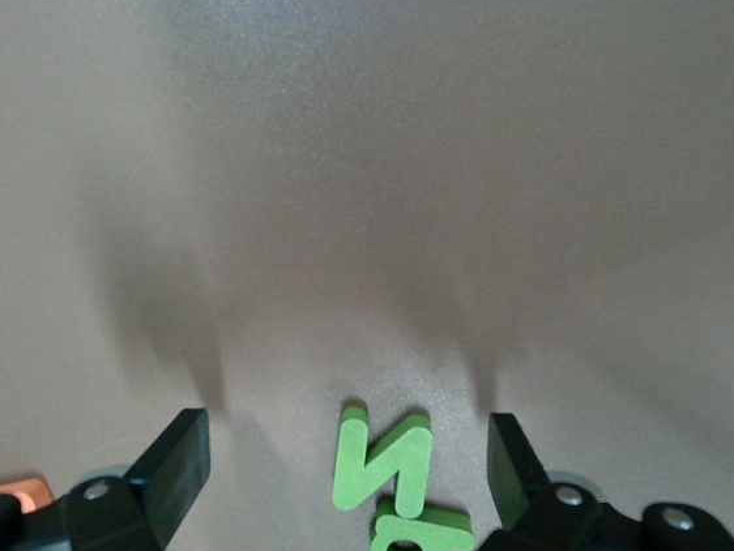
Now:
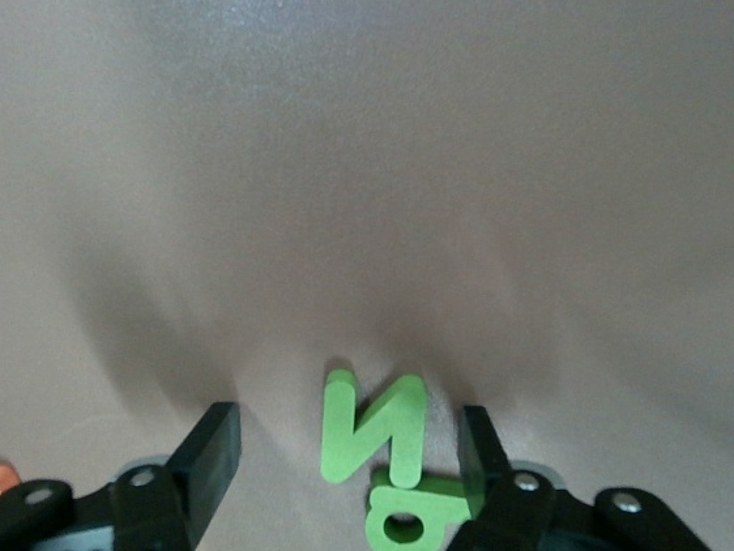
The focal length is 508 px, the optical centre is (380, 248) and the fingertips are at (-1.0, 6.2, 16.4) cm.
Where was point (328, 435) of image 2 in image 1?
[341, 467]
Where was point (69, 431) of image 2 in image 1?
[100, 450]
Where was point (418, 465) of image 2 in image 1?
[421, 497]
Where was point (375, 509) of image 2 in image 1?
[380, 536]
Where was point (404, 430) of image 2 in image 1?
[410, 465]
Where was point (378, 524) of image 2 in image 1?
[381, 549]
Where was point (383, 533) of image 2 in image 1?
out of view
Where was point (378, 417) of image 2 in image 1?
[387, 452]
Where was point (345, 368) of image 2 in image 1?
[359, 406]
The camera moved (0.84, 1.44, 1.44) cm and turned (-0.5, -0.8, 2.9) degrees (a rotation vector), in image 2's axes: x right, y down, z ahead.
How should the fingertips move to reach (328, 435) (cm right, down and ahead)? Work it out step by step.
Same point in image 1: (341, 467)
Lens distortion: small
With the camera's turn undone = (341, 467) rotated by (0.5, 0.8, -2.9) degrees = (359, 463)
Shift in x = 359 - 328 = 31 px
Pixels from centre = 359 - 380 = -21 px
Depth = (focal length × move right - pixels from centre × move ahead) / shift = (508 × 0.84 - (-21) × 1.44) / 31 = (426.72 - (-30.24)) / 31 = 456.96 / 31 = 14.7 cm
Right of the camera = (x - centre x) × depth / focal length = (328 - 380) × 14.7 / 508 = -1.5 cm
Down from the camera = (y - centre y) × depth / focal length = (435 - 248) × 14.7 / 508 = 5.4 cm
From the fingertips = (right, down, depth) - fingertips = (-1.5, 5.4, 14.7) - (-1.0, 6.2, 16.4) = (-0.5, -0.8, -1.7) cm
Between the fingers? yes
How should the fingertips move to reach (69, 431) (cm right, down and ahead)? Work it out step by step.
Same point in image 1: (100, 450)
Lens distortion: small
With the camera's turn undone = (100, 450) rotated by (0.5, 0.8, -2.9) degrees = (120, 457)
Shift in x = 120 - 69 = 51 px
Pixels from centre = 120 - 380 = -260 px
Depth = (focal length × move right - pixels from centre × move ahead) / shift = (508 × 0.84 - (-260) × 1.44) / 51 = (426.72 - (-374.4)) / 51 = 801.12 / 51 = 15.7 cm
Right of the camera = (x - centre x) × depth / focal length = (69 - 380) × 15.7 / 508 = -9.6 cm
Down from the camera = (y - centre y) × depth / focal length = (431 - 248) × 15.7 / 508 = 5.7 cm
From the fingertips = (right, down, depth) - fingertips = (-9.6, 5.7, 15.7) - (-1.0, 6.2, 16.4) = (-8.6, -0.5, -0.7) cm
Between the fingers? no
